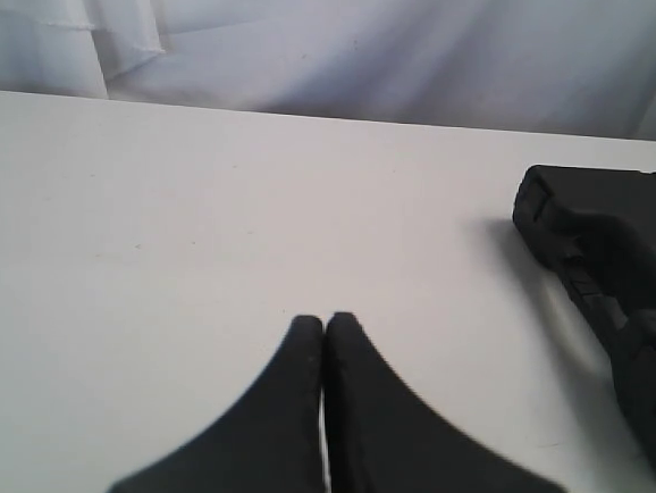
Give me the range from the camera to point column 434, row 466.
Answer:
63 millimetres
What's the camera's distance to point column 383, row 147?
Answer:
622 millimetres
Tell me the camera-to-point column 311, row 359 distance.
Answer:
95 millimetres
